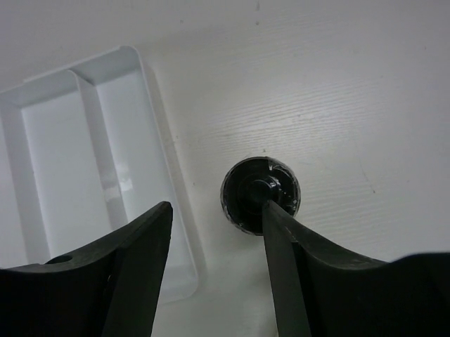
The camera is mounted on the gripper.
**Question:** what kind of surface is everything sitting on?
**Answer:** a plain, light-coloured tabletop

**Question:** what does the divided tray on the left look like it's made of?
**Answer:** white plastic

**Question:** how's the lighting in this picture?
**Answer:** it's fairly dim, with a soft glare on the right side.

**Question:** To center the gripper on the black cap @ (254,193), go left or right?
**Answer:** Pretty sure it's right.

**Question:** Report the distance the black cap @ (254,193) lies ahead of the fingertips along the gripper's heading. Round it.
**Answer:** Estimated 3 cm.

